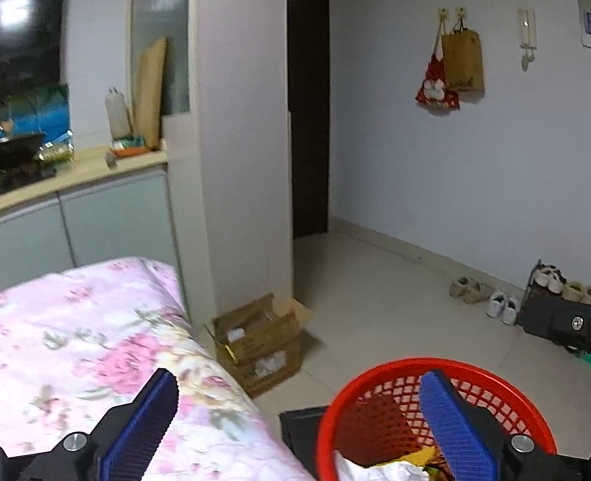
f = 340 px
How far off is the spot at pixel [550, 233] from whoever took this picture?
136.4 cm.

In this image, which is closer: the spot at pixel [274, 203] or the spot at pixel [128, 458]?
The spot at pixel [128, 458].

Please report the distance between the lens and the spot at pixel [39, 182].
83.9 cm.

